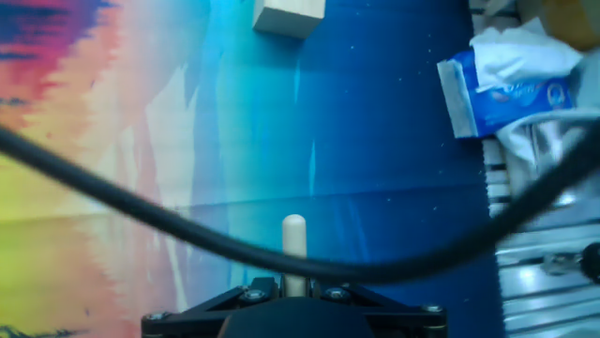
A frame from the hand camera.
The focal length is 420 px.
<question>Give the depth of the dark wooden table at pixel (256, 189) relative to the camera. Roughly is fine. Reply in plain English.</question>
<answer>No dark wooden table in view, so I can't say.</answer>
<question>What distance separates the wooden block at pixel (290, 15) from the camera? Roughly is fine. Reply in plain English.</question>
<answer>I'd estimate 41 cm.</answer>
